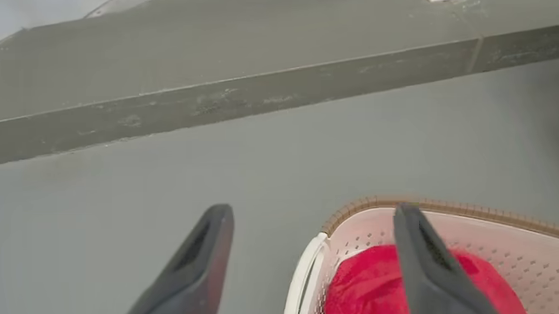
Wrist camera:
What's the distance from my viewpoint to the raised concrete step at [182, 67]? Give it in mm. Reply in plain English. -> The raised concrete step at [182, 67] sits about 628 mm away.
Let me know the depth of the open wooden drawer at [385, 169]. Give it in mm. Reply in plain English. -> I can't spot any open wooden drawer.
